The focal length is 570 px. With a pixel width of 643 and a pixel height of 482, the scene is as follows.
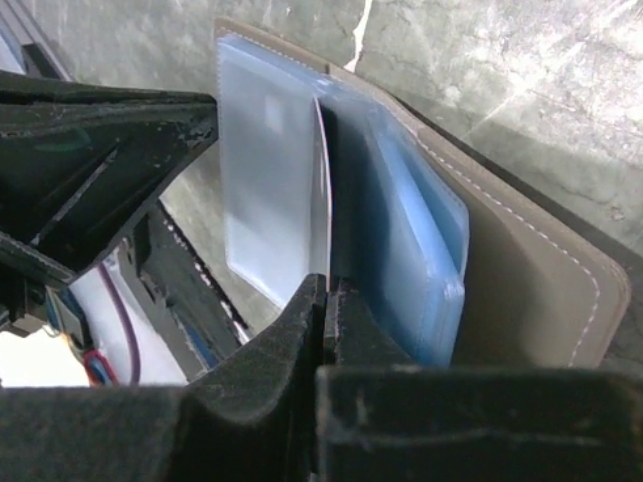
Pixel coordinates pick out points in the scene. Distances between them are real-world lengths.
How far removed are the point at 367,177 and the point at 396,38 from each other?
3.6cm

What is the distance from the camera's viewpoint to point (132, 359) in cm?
45.1

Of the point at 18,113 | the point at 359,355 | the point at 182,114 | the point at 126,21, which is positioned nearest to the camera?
the point at 359,355

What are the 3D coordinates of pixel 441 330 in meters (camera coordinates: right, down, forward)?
(0.026, 0.019, 0.123)

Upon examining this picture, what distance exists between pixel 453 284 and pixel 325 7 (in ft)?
0.276

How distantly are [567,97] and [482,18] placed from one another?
2.5 centimetres

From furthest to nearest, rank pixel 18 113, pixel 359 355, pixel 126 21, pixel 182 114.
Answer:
pixel 126 21
pixel 182 114
pixel 18 113
pixel 359 355

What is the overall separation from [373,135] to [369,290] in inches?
1.65

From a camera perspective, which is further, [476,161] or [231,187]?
[231,187]

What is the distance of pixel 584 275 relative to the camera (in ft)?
0.365

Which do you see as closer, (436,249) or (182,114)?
(436,249)

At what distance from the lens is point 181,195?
296 mm

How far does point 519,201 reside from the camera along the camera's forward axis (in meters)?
0.119

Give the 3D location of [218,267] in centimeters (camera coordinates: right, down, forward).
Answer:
(-5.1, 1.3, 28.8)

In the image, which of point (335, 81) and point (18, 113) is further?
point (18, 113)

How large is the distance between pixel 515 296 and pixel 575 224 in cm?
2.2

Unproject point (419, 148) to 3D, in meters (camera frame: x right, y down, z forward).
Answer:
(0.024, -0.023, 0.136)

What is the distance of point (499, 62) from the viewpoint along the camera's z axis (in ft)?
0.374

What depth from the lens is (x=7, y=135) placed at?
0.176m

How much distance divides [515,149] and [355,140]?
48 millimetres

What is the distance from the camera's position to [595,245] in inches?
4.37

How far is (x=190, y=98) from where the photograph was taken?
211 millimetres

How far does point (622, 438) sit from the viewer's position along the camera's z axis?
0.101ft
